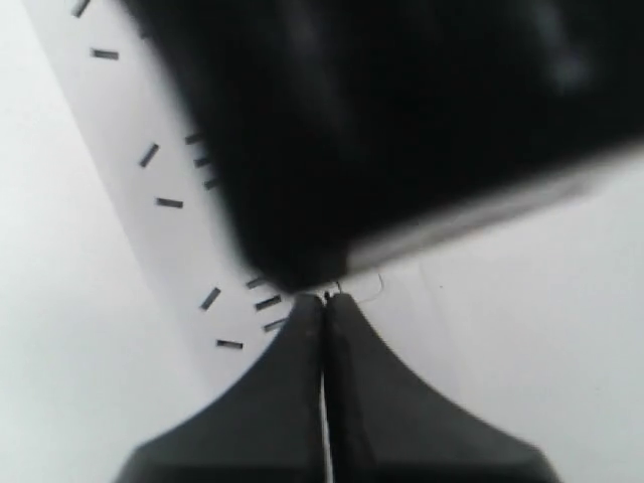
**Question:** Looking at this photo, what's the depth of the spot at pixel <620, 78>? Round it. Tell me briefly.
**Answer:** The range from the camera to the spot at pixel <620, 78> is 15 centimeters.

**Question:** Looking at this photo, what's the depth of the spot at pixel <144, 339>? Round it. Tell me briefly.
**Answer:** The range from the camera to the spot at pixel <144, 339> is 16 centimeters.

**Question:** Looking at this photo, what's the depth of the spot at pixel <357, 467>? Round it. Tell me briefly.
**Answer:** The range from the camera to the spot at pixel <357, 467> is 5 centimeters.

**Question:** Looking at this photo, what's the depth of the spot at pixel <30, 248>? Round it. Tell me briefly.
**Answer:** The range from the camera to the spot at pixel <30, 248> is 16 centimeters.

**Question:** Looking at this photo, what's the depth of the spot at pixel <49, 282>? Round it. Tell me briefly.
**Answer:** The range from the camera to the spot at pixel <49, 282> is 16 centimeters.

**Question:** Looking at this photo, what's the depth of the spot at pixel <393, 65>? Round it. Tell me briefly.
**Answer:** The range from the camera to the spot at pixel <393, 65> is 14 centimeters.

